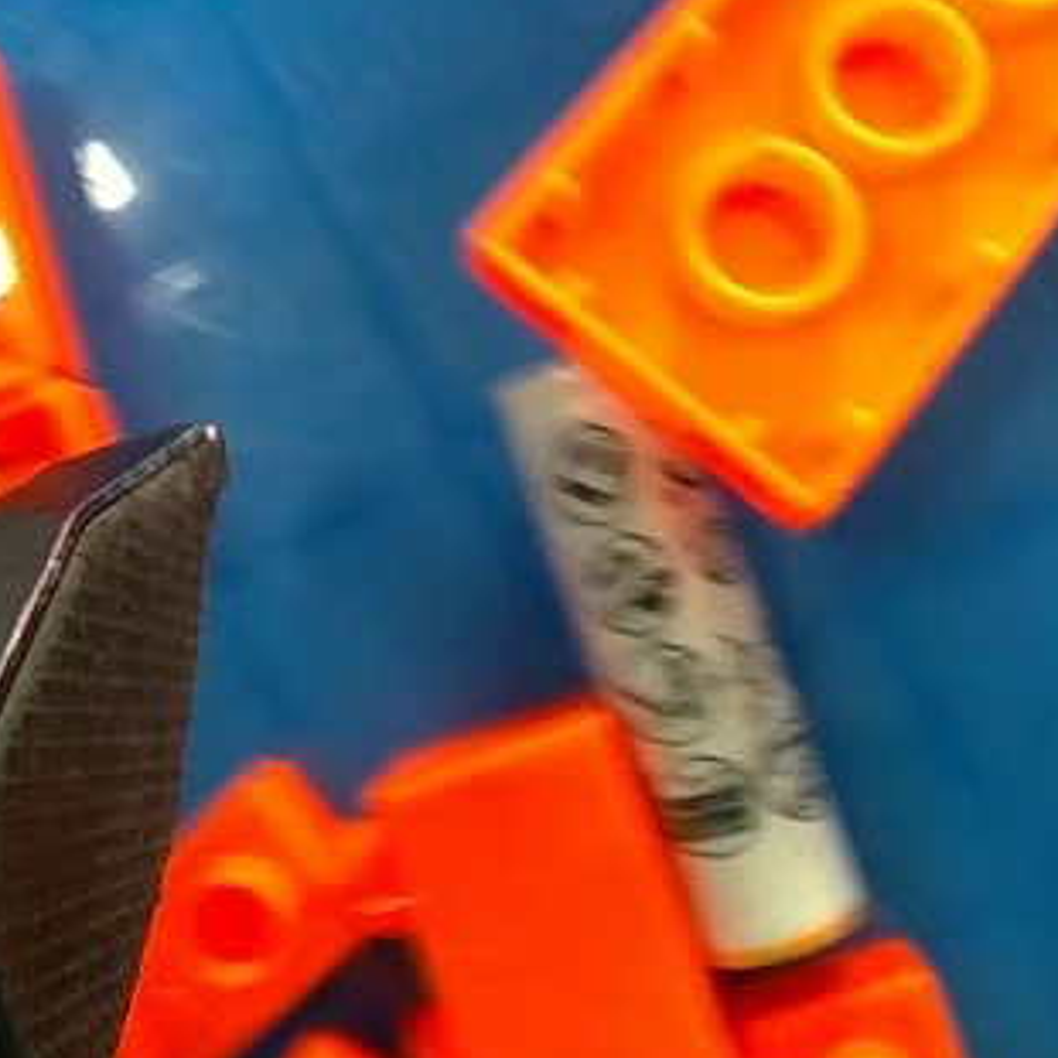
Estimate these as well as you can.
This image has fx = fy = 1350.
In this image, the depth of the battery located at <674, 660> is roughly 4.4 inches.
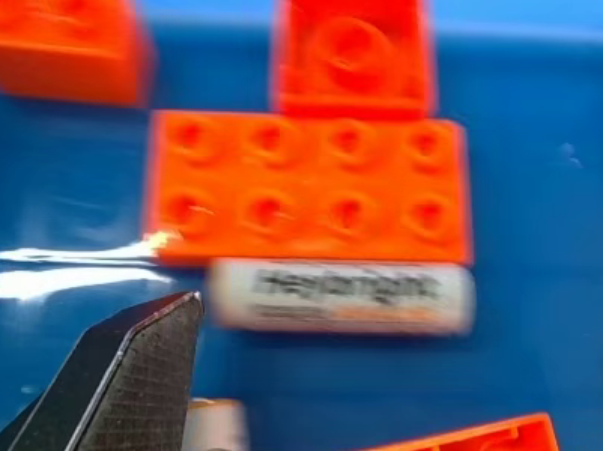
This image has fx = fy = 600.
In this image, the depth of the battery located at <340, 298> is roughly 4.7 inches.
